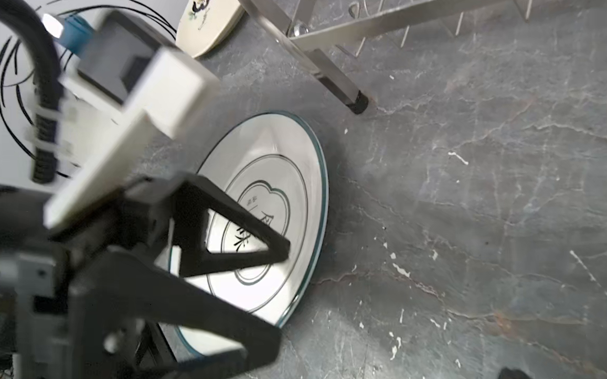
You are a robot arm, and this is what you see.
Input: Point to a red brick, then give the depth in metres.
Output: I can't answer that: there isn't a red brick in the photo.
